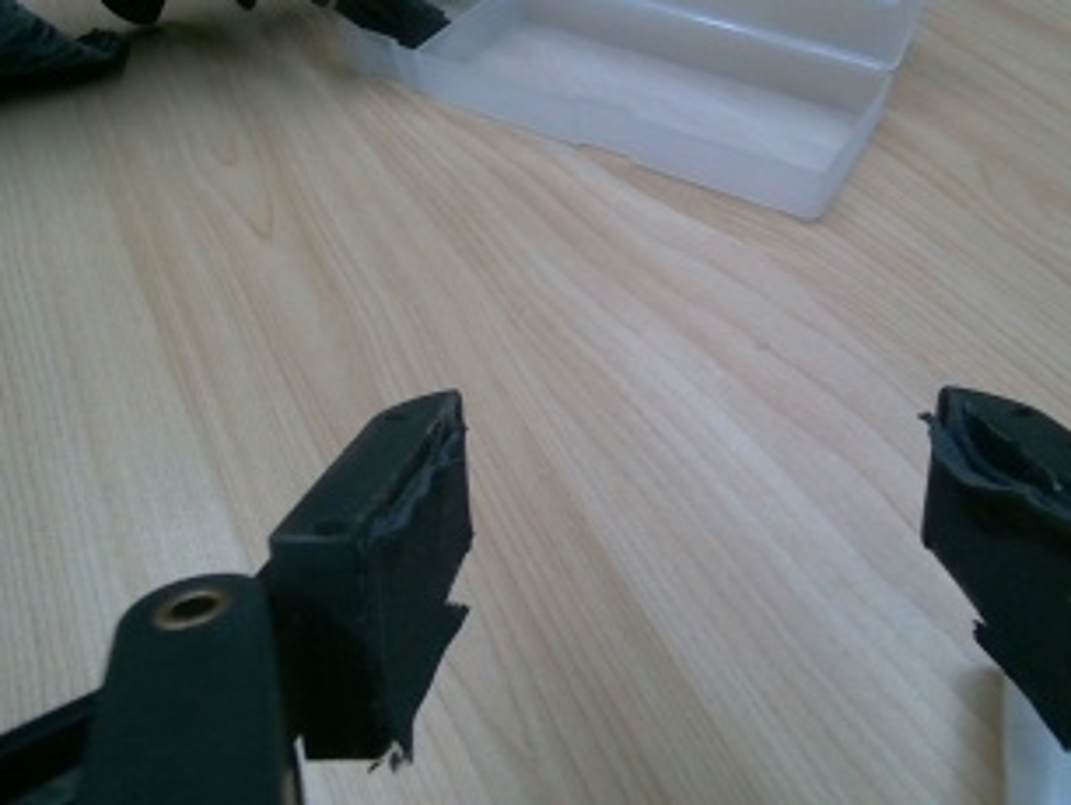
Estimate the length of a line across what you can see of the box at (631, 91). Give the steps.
True size ≈ 18.2 cm
Endpoints: (425, 91), (887, 91)
Size in pixels = 887 - 425 = 462 px
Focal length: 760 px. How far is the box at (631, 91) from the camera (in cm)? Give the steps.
Depth = focal length * true size / size in pixels = 760 * 18.2 / 462 = 29.9 cm
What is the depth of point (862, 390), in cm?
21.7
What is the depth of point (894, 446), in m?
0.206
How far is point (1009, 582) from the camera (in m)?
0.080
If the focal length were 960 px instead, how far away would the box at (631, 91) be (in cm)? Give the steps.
Depth = focal length * true size / size in pixels = 960 * 18.2 / 462 = 37.8 cm
